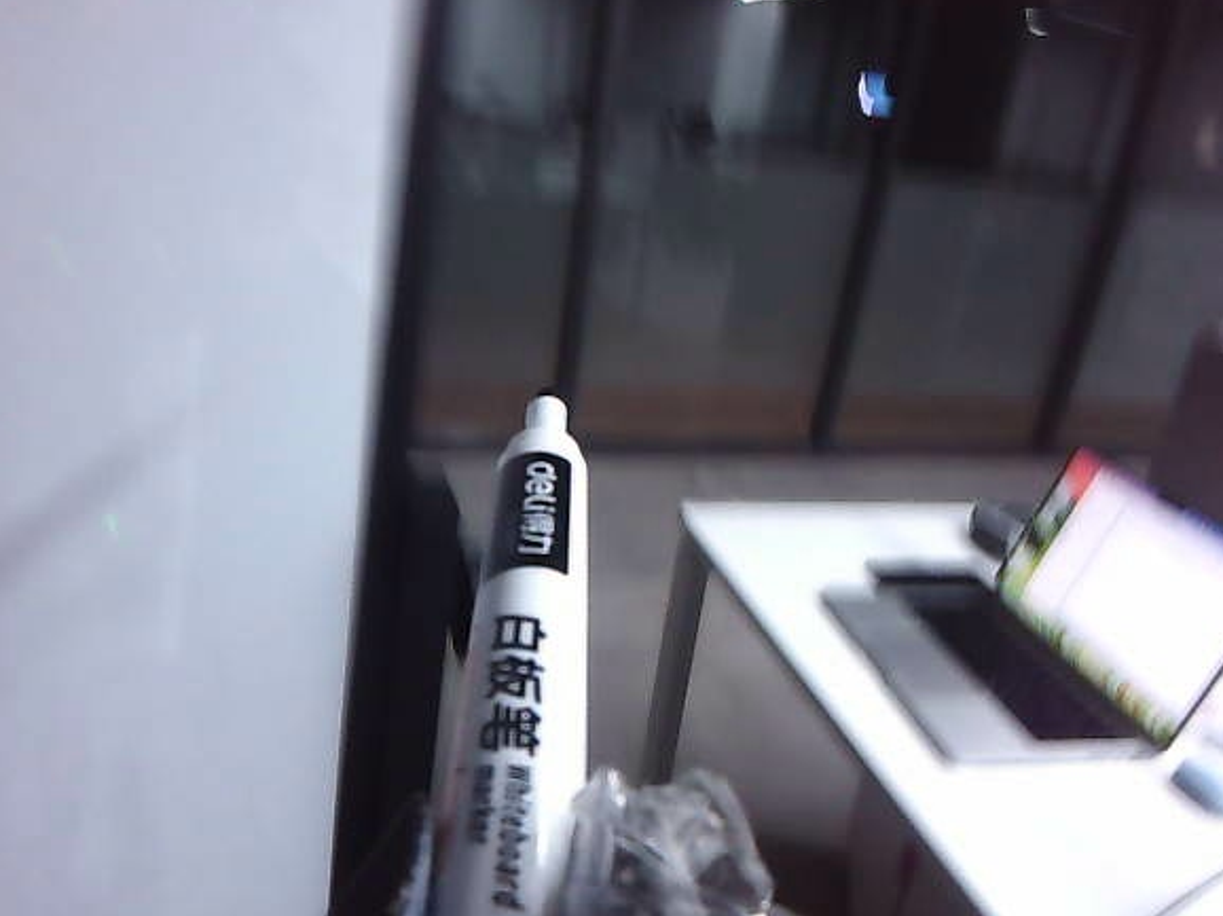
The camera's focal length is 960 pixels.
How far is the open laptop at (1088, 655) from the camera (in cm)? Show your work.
Actual span ≈ 30.6 cm
Edge pixels: (1020, 533), (1144, 755)
Span in pixels = √((1144 − 1020)² + (755 − 533)²) = 254 px
Distance = focal length × actual span ÷ span in pixels = 960 × 30.6 ÷ 254 = 115.7 cm
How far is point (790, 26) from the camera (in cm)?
288.1
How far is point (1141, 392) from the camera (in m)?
3.600
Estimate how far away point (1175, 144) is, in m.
3.233
